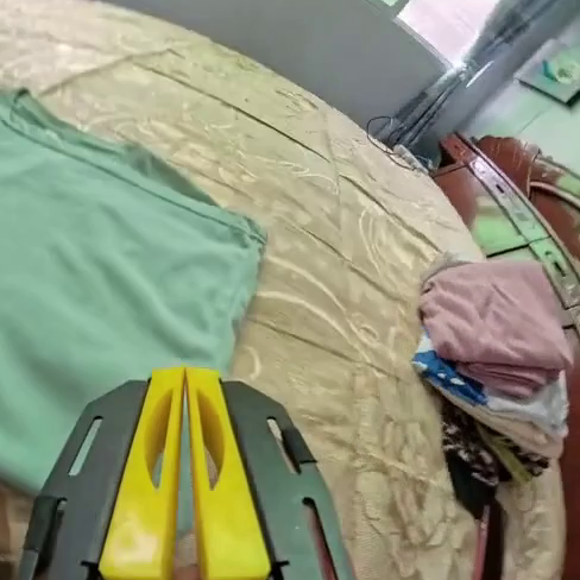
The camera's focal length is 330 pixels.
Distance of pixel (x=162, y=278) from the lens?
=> 295mm
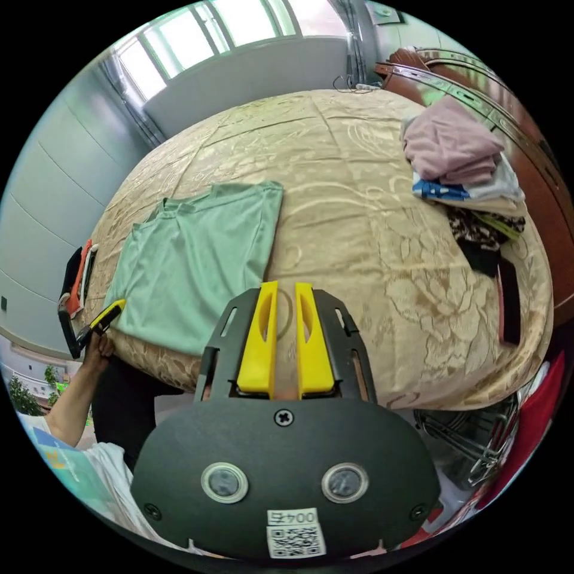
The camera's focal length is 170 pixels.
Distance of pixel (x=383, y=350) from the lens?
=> 208mm
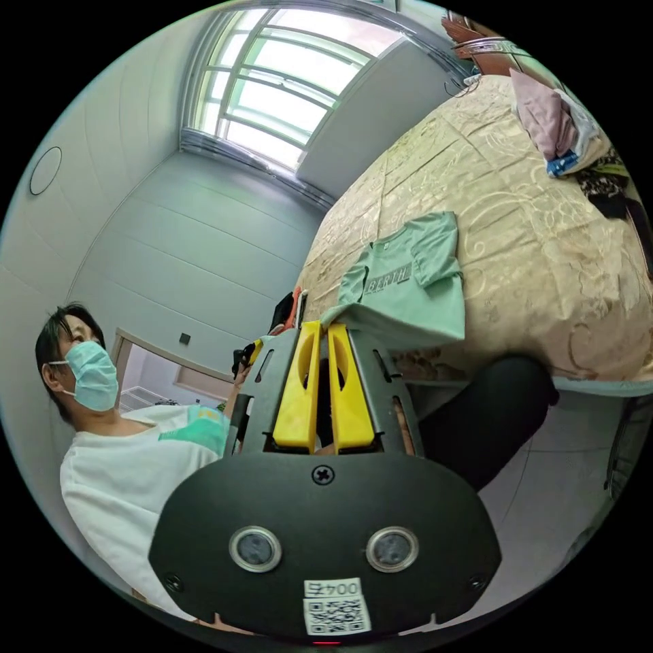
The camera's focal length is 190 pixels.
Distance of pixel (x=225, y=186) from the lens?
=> 2097mm
